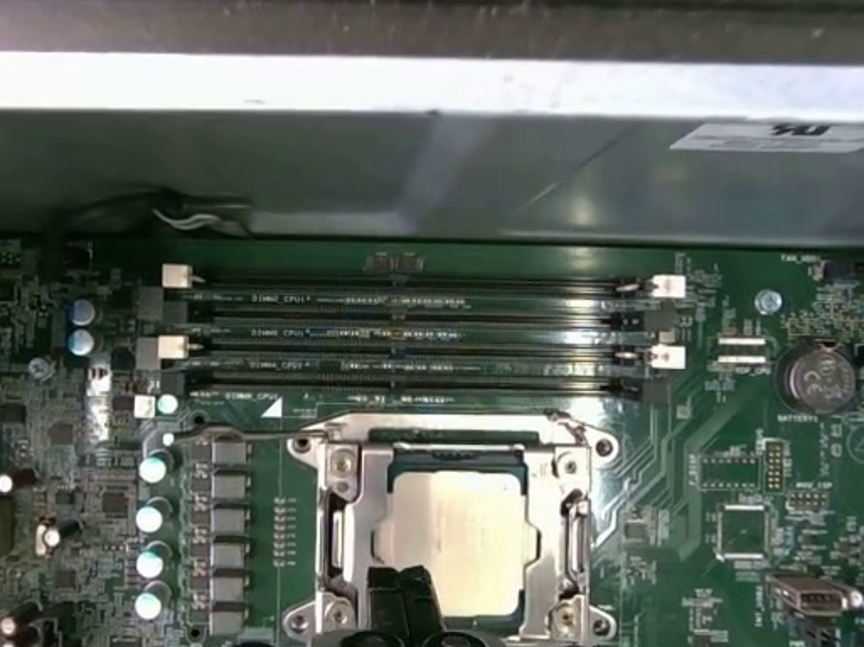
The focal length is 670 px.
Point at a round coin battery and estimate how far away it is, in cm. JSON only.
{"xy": [817, 371], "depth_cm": 20.3}
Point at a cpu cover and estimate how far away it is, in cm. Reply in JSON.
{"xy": [347, 526], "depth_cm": 20.0}
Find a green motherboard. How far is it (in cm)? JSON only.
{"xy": [671, 587], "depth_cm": 20.8}
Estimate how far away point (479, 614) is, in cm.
19.9
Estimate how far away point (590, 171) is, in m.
0.127
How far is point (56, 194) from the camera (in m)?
0.162
